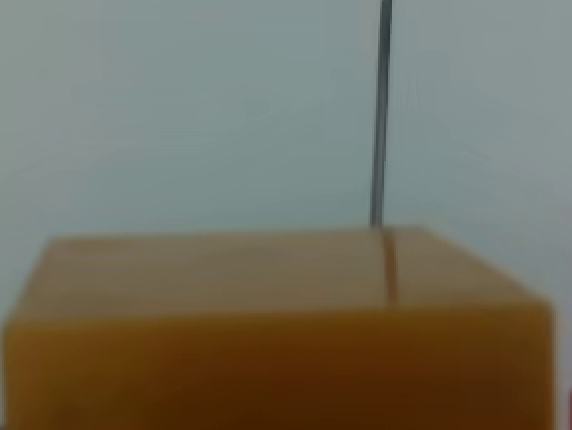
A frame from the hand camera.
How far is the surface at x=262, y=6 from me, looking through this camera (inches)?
That's 10.2 in.

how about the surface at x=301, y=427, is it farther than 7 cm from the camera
Yes.

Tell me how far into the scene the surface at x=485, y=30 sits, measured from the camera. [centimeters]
About 27.6 cm from the camera.

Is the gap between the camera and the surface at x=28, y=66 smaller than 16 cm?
No.

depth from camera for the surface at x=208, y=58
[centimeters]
It's roughly 25.3 cm from the lens.

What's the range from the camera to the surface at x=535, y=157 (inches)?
10.9 in, roughly.

